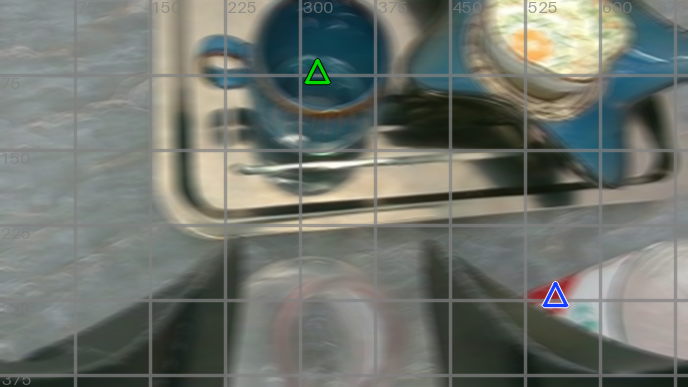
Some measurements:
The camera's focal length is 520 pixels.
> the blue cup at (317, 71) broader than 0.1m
No
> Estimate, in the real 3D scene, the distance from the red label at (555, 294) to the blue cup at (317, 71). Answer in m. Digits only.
0.187
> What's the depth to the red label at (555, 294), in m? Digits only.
0.225
